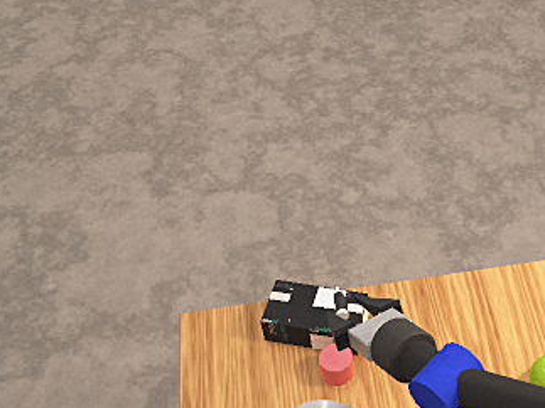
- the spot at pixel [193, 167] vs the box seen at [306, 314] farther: The spot at pixel [193, 167].
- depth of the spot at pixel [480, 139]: 9.2 ft.
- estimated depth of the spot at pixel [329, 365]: 4.7 ft.
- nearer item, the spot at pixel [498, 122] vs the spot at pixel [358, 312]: The spot at pixel [358, 312].
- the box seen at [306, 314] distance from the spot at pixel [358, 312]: 0.3 ft.
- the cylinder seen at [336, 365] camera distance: 4.7 ft.
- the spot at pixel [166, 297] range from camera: 8.3 ft.
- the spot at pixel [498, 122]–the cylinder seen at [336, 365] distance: 5.4 ft.
